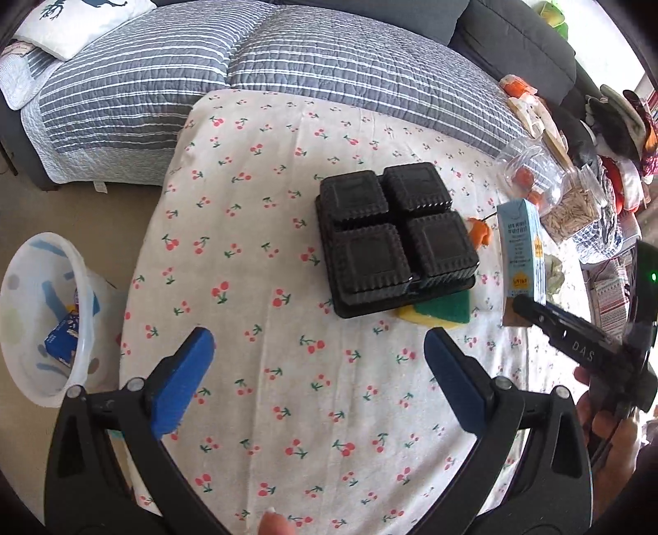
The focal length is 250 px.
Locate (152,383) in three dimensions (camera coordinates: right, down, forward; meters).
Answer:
(-0.054, 0.041, 0.063)

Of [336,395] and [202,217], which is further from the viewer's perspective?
[202,217]

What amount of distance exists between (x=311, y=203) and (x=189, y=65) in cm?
28.6

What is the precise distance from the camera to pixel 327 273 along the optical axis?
201 mm

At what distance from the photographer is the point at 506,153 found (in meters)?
0.299

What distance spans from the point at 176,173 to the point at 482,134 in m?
0.455

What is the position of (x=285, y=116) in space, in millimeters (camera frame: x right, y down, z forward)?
(-39, -167, 262)

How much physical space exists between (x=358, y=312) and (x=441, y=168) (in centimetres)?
24.0

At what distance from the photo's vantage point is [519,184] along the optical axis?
287 millimetres

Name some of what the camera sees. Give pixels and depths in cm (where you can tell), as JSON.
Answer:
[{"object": "black four-cell plastic tray", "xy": [394, 239], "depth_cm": 16.6}, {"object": "striped grey sofa cover", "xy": [288, 62], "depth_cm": 27.5}, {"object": "green-yellow sponge", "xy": [443, 309], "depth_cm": 17.9}, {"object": "white trash bin", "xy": [37, 313]}]

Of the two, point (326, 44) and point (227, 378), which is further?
point (326, 44)

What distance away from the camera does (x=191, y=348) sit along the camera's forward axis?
85 mm

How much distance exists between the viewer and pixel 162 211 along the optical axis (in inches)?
7.74

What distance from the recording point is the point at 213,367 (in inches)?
6.13

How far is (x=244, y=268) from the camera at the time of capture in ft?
0.619

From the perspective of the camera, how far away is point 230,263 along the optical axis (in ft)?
0.618

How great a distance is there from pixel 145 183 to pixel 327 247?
1.549 ft

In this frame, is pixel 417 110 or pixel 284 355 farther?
pixel 417 110
